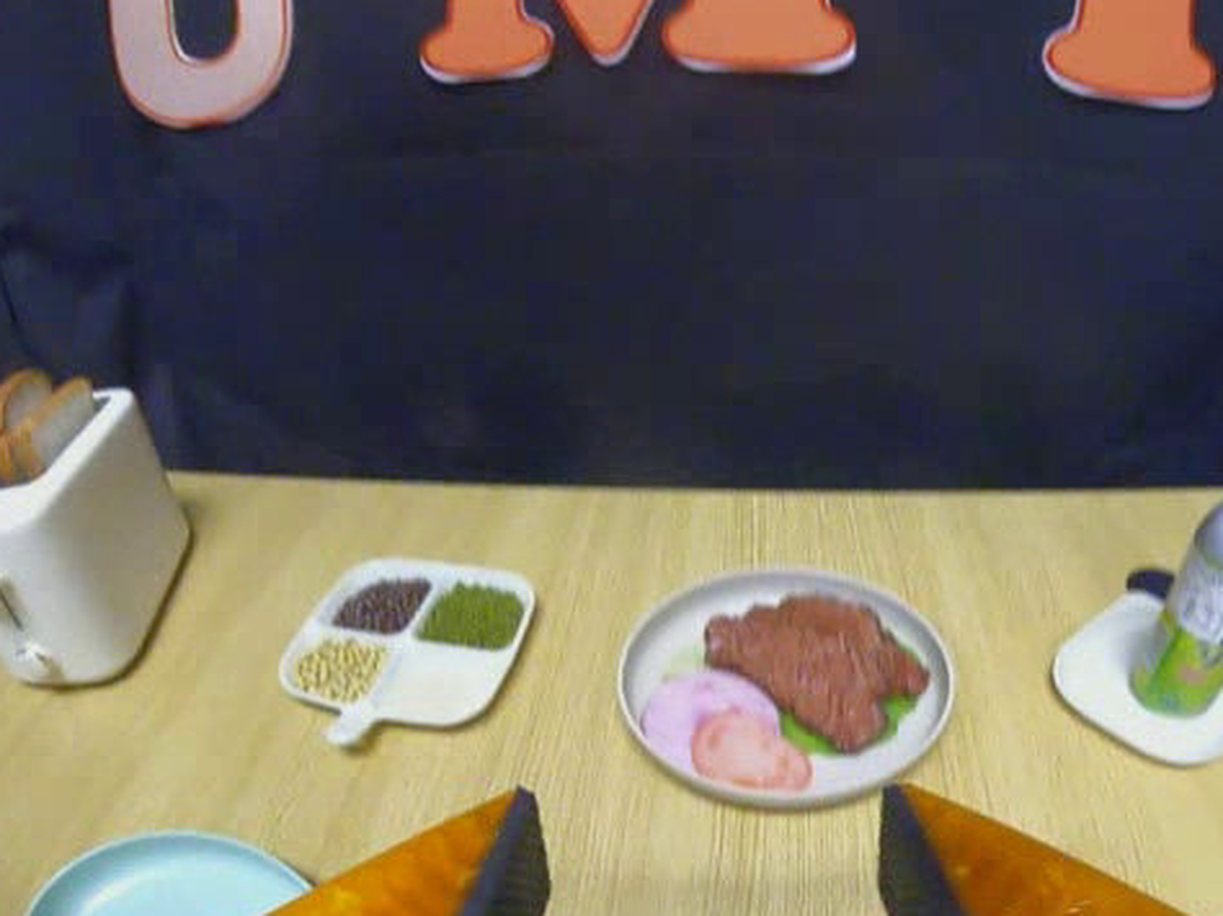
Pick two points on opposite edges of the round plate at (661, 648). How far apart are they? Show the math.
Real size ≈ 20.4 cm
Edges: (620, 687), (953, 687)
Apparent size = 953 - 620 = 333 px
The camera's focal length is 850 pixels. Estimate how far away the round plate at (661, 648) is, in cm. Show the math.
Distance from the camera = focal length · real size / apparent size = 850 · 20.4 / 333 = 52.1 cm
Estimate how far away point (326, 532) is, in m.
0.697
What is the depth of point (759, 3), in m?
0.546
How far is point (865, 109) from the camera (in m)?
0.583
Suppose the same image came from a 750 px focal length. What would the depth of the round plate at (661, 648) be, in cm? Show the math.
Distance from the camera = focal length · real size / apparent size = 750 · 20.4 / 333 = 45.9 cm
